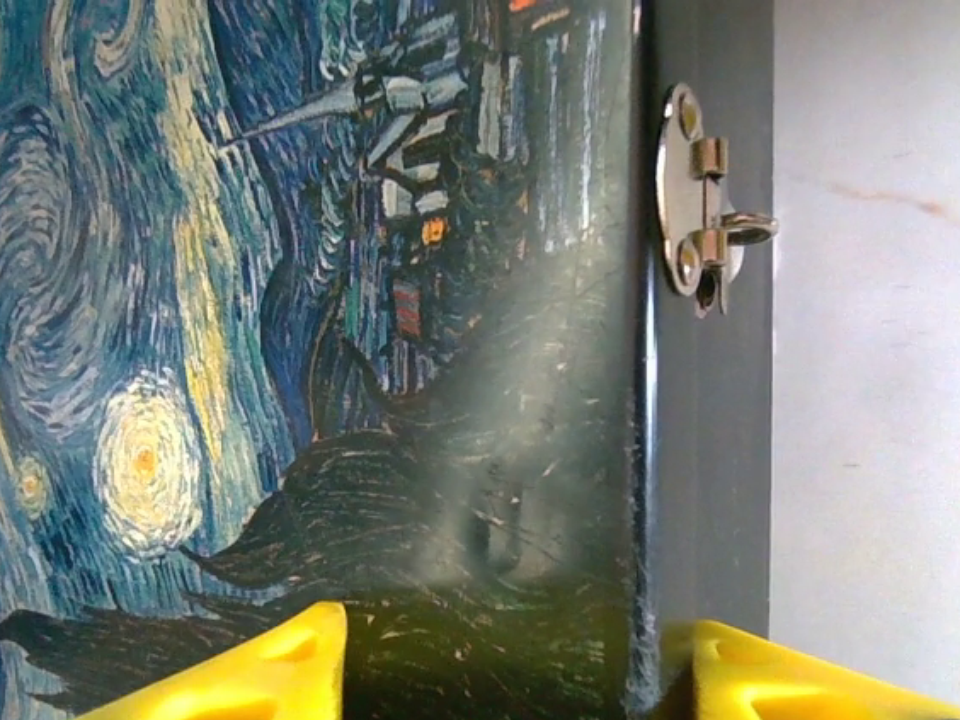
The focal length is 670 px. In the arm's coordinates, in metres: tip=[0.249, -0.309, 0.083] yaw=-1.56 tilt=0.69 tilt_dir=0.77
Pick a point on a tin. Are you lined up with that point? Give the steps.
Tin: at (222, 341)
Going straight down, the gripper lands at: (521, 656)
Gap right in the image ≈ -0.043 m
Gap up in the image ≈ 0.045 m
Image right, in the arm's axes = (cos(yaw), sin(yaw)) = (cos(-1.56), sin(-1.56)) = (0.011, -1.000)
Image up, in the arm's axes = (-sin(yaw), cos(yaw)) = (1.000, 0.011)
Move = gap right × image right + gap up × image up = -0.043 × (0.011, -1.000) + 0.045 × (1.000, 0.011) = (0.045, 0.043) m
New position = tip + move = (0.249, -0.309) + (0.045, 0.043) = (0.294, -0.266) m
Length of the move = √(0.045² + 0.043²) = 0.062 m
Lined up (within 0.02 m)? 0.062 ≥ 0.02, so no
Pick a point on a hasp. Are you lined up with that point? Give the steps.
Hasp: at (700, 211)
Going straight down, the gripper lands at: (521, 656)
Gap right in the image ≈ 0.027 m
Gap up in the image ≈ 0.058 m
Image right, in the arm's axes = (cos(yaw), sin(yaw)) = (cos(-1.56), sin(-1.56)) = (0.011, -1.000)
Image up, in the arm's axes = (-sin(yaw), cos(yaw)) = (1.000, 0.011)
Move = gap right × image right + gap up × image up = 0.027 × (0.011, -1.000) + 0.058 × (1.000, 0.011) = (0.058, -0.026) m
New position = tip + move = (0.249, -0.309) + (0.058, -0.026) = (0.307, -0.335) m
Length of the move = √(0.058² + (-0.026)²) = 0.064 m
Lined up (within 0.02 m)? 0.064 ≥ 0.02, so no
